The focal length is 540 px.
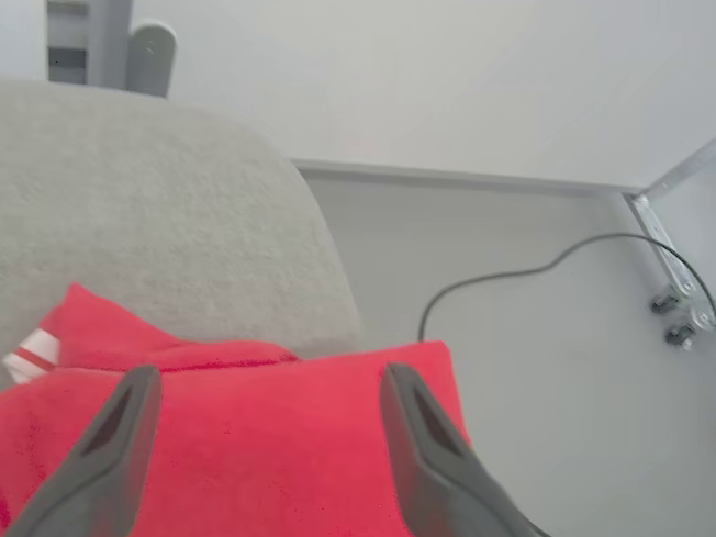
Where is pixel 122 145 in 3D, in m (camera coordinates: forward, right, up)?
(0.320, -0.146, 0.078)

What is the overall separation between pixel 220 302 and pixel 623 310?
85.7cm

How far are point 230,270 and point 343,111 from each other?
46.9 cm

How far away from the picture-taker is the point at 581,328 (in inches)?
35.93

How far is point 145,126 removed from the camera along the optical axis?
0.340m

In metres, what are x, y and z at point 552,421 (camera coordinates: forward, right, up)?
(0.796, 0.264, -0.212)

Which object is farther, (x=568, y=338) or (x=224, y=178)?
(x=568, y=338)

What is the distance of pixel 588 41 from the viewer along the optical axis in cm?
80.6

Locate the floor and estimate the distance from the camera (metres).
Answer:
(577, 355), 0.878 metres

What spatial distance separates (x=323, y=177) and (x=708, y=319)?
0.696m

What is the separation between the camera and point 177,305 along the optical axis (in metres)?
0.272

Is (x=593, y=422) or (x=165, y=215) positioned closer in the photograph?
(x=165, y=215)

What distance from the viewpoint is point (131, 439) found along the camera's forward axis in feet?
0.264

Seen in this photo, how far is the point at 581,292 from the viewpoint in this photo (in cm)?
95.7

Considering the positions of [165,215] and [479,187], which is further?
[479,187]

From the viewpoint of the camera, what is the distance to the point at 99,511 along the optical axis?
6.9 centimetres

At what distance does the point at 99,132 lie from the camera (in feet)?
1.041

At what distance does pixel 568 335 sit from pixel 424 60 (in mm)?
471
